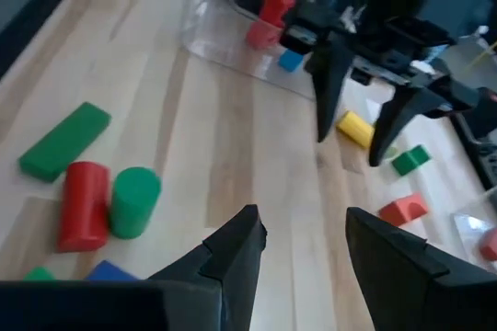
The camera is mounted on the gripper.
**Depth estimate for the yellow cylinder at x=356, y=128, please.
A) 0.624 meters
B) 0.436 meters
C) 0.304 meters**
B

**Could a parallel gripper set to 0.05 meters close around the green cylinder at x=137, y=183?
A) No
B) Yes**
B

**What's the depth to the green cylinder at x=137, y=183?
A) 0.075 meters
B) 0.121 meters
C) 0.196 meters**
C

